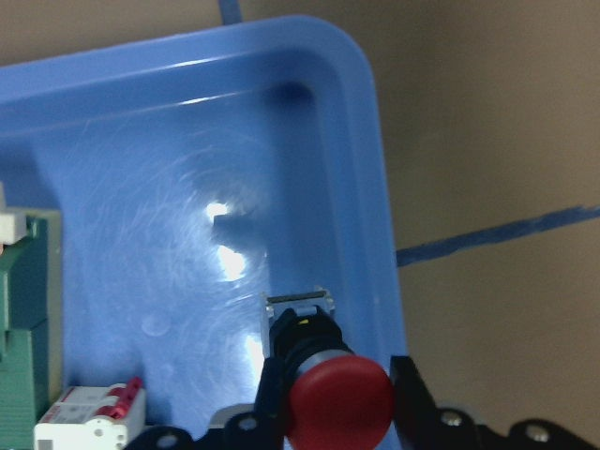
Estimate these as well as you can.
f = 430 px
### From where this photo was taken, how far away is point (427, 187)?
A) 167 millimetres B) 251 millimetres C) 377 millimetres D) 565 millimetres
B

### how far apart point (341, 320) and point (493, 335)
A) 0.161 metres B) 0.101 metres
B

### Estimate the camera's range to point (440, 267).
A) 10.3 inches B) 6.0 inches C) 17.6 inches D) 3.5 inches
A

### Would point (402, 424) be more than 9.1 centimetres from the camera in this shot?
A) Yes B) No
A

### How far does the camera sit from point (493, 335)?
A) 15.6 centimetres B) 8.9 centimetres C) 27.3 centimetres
C

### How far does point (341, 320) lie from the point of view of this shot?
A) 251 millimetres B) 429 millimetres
A

